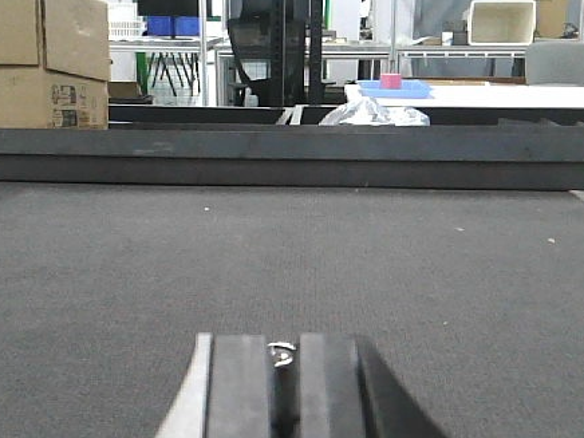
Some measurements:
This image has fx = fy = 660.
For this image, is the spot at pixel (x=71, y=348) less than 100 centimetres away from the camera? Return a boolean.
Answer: True
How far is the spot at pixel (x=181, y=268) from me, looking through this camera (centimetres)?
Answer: 61.0 centimetres, roughly.
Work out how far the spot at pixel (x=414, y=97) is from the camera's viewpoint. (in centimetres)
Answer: It's 203.3 centimetres away.
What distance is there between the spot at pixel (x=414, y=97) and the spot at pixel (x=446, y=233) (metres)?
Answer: Somewhere around 1.396 metres.
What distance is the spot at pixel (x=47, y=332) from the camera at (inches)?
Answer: The depth is 19.0 inches.
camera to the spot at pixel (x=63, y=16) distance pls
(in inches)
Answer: It's about 37.7 inches away.
